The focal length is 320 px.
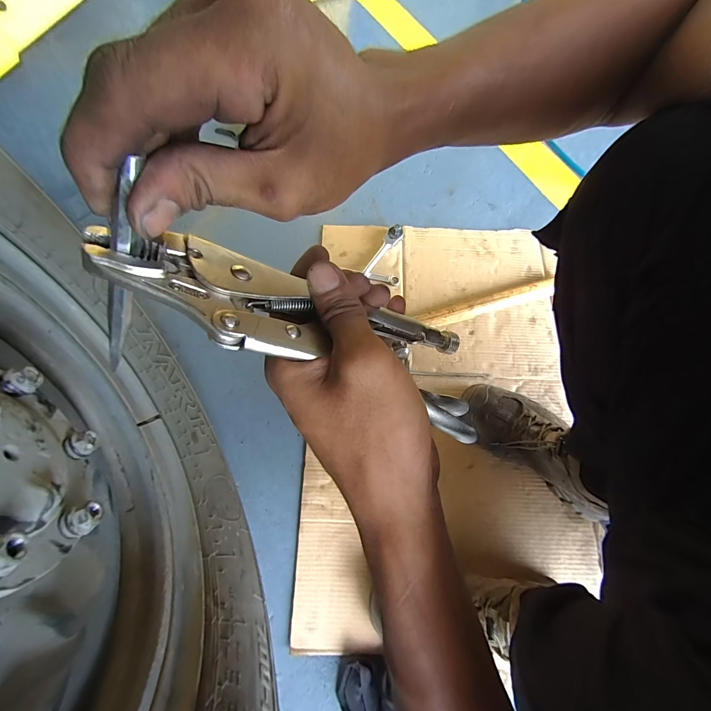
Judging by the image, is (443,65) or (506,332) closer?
(443,65)

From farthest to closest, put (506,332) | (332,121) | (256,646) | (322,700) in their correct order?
(506,332), (322,700), (256,646), (332,121)

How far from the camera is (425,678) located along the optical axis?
0.132 meters

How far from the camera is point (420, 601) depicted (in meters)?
0.136

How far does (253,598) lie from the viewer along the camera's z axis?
13.24 inches

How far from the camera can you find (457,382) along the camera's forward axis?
1.941ft

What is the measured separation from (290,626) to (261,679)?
0.226 metres

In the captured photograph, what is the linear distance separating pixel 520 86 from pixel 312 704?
711 mm

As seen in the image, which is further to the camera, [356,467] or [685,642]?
[685,642]

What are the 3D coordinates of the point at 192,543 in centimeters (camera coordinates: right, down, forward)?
(-16.6, 19.2, 32.6)

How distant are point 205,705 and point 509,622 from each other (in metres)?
0.330

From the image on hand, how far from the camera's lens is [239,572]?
0.343m

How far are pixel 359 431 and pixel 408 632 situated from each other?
86 mm

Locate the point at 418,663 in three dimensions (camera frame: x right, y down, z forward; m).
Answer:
(0.026, 0.128, 0.133)

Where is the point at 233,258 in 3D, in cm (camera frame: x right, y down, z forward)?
(-6.6, -5.3, 17.5)

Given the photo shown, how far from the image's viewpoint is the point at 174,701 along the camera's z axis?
22.0cm

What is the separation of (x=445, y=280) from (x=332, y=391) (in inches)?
23.27

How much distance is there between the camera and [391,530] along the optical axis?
0.140 meters

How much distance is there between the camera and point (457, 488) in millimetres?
528

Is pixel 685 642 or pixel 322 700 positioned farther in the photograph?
pixel 322 700

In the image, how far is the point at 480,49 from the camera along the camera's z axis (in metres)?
0.180

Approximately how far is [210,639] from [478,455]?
17.52 inches

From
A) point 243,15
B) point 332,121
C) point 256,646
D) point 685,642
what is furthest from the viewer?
point 256,646
